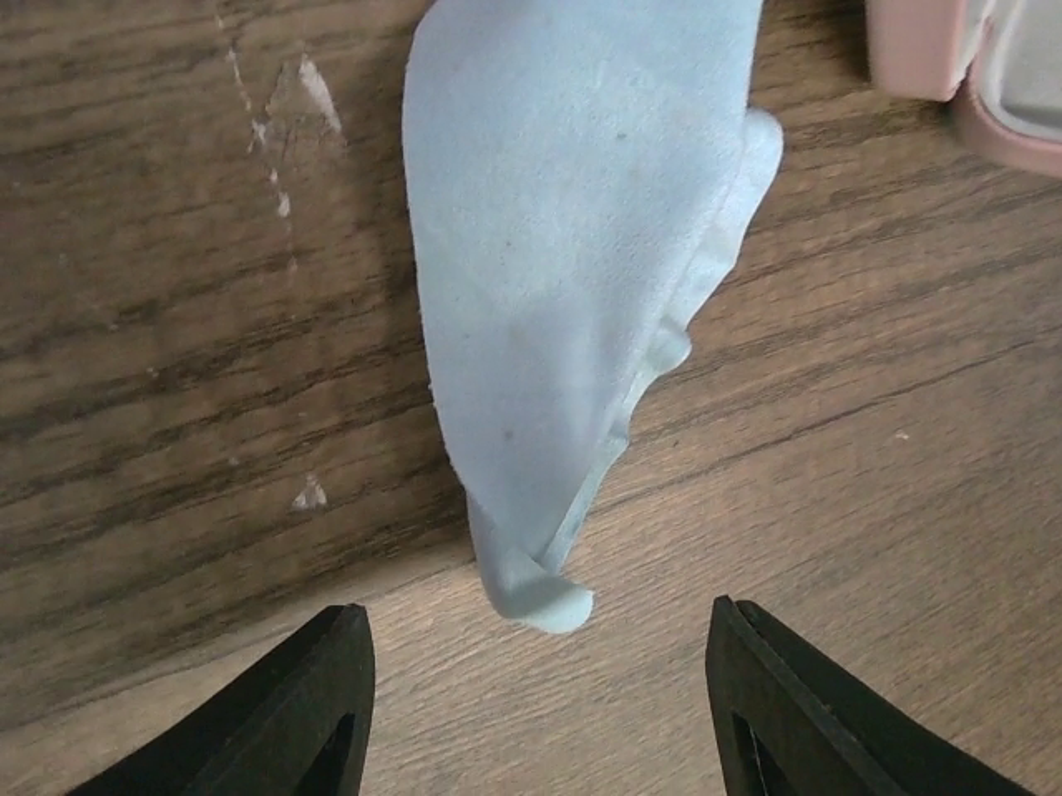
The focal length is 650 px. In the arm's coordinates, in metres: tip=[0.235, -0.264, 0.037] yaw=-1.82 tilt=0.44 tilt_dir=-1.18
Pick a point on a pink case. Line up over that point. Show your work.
Pink case: at (986, 57)
Going straight down, the gripper lands at: (513, 601)
Gap right in the image ≈ 0.103 m
Gap up in the image ≈ 0.095 m
Image right, in the arm's axes = (cos(yaw), sin(yaw)) = (cos(-1.82), sin(-1.82)) = (-0.247, -0.969)
Image up, in the arm's axes = (-sin(yaw), cos(yaw)) = (0.969, -0.247)
Move = gap right × image right + gap up × image up = 0.103 × (-0.247, -0.969) + 0.095 × (0.969, -0.247) = (0.067, -0.123) m
New position = tip + move = (0.235, -0.264) + (0.067, -0.123) = (0.302, -0.387) m
Length of the move = √(0.067² + (-0.123)²) = 0.140 m
Lined up before moving (within 0.02 m)? 0.140 ≥ 0.02, so no
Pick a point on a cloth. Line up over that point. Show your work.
Cloth: at (591, 161)
Going straight down, the gripper lands at: (513, 601)
Gap right in the image ≈ 0.013 m
Gap up in the image ≈ 0.069 m
Image right, in the arm's axes = (cos(yaw), sin(yaw)) = (cos(-1.82), sin(-1.82)) = (-0.247, -0.969)
Image up, in the arm's axes = (-sin(yaw), cos(yaw)) = (0.969, -0.247)
Move = gap right × image right + gap up × image up = 0.013 × (-0.247, -0.969) + 0.069 × (0.969, -0.247) = (0.064, -0.030) m
New position = tip + move = (0.235, -0.264) + (0.064, -0.030) = (0.299, -0.294) m
Length of the move = √(0.064² + (-0.030)²) = 0.071 m
Lined up before moving (within 0.02 m)? 0.071 ≥ 0.02, so no
